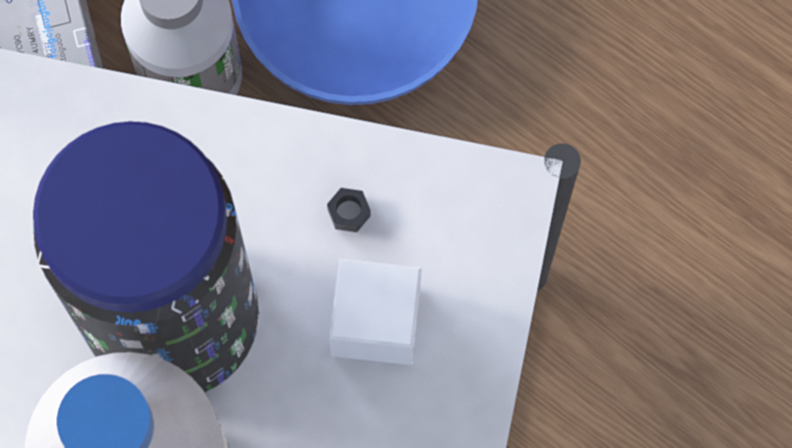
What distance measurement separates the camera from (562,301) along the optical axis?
1029mm

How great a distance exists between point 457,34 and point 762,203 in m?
0.18

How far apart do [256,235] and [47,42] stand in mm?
209

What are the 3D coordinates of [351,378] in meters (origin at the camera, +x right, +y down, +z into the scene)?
(-0.018, 0.063, 0.826)

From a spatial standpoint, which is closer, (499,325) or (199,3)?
(499,325)

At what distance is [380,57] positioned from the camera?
1063mm

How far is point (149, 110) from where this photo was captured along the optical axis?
0.86 m

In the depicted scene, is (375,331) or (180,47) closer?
(375,331)

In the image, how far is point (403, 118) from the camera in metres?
1.06

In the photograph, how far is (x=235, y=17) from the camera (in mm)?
1029

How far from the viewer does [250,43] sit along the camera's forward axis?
3.362 feet

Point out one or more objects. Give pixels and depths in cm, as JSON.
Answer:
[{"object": "jar", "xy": [148, 249], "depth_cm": 68.2}, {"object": "nut", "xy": [348, 197], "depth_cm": 84.2}]

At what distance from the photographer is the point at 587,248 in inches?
40.85

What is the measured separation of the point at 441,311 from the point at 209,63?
8.78 inches

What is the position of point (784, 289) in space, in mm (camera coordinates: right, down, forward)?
(198, 34, 1032)

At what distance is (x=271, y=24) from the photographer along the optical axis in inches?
41.67

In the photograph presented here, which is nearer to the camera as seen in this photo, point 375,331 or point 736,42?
point 375,331

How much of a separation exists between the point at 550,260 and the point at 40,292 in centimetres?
26.7
